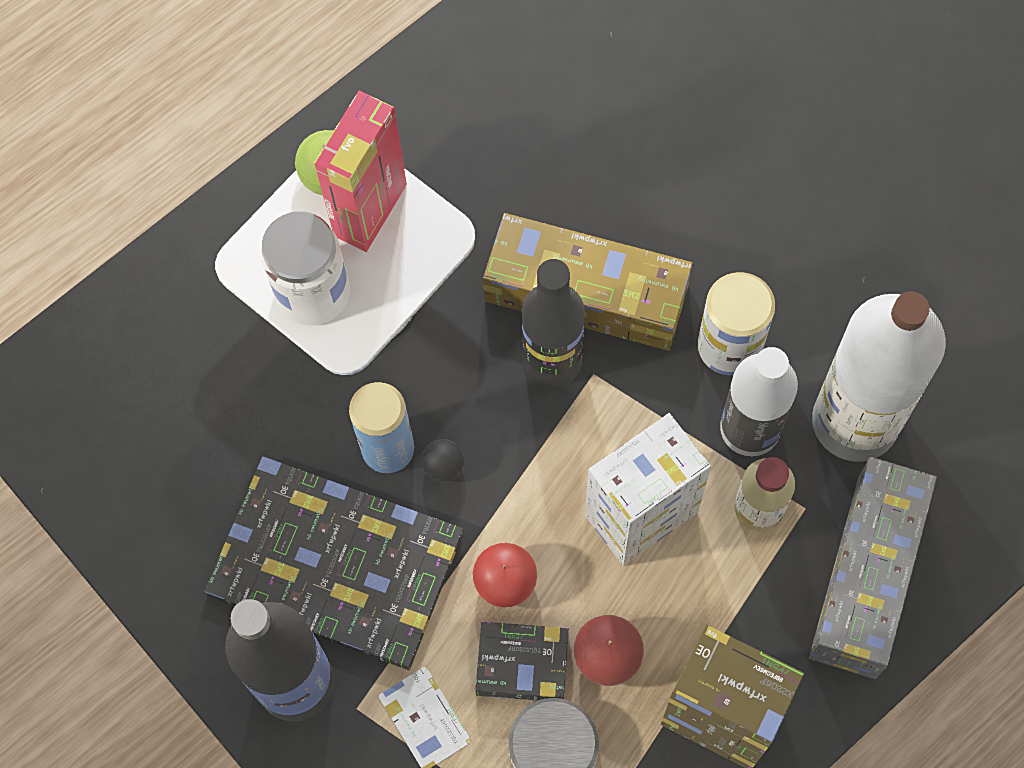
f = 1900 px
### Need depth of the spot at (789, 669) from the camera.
It's roughly 1.64 m from the lens.

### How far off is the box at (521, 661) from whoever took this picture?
It's about 1.81 m away.

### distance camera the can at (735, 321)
Estimated at 1.82 m.

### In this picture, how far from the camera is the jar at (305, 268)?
Its depth is about 1.73 m.

